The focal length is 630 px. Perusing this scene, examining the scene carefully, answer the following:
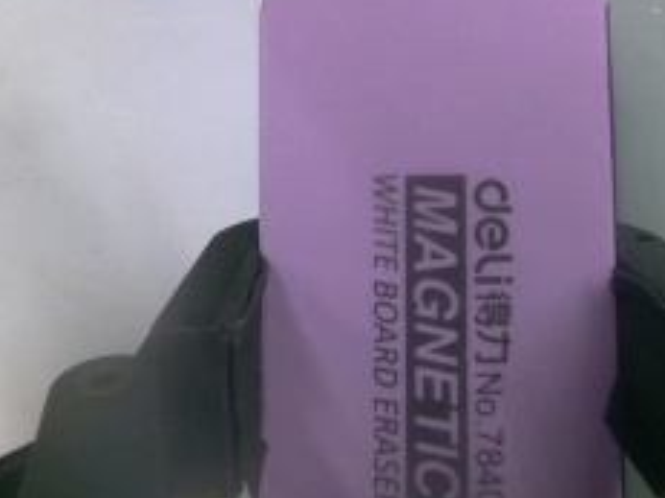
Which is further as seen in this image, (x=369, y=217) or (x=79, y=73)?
(x=79, y=73)

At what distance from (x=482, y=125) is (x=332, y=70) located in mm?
23

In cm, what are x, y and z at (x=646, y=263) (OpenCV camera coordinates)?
(4.2, 0.2, 8.2)

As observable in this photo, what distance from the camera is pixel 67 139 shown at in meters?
0.317

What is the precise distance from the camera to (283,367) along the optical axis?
89mm

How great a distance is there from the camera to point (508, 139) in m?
0.085

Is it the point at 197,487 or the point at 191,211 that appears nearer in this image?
the point at 197,487

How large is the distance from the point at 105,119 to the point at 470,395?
0.966 feet

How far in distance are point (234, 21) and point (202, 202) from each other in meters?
0.148

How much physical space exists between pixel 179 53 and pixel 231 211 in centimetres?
11.8

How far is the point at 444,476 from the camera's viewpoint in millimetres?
85

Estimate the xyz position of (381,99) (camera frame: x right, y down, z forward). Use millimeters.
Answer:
(7, -21, 88)

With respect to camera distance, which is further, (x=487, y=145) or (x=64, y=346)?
(x=64, y=346)

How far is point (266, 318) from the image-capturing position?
0.089 meters

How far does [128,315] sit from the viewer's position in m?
0.273

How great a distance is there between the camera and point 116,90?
1.127 feet

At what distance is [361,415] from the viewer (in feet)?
0.285
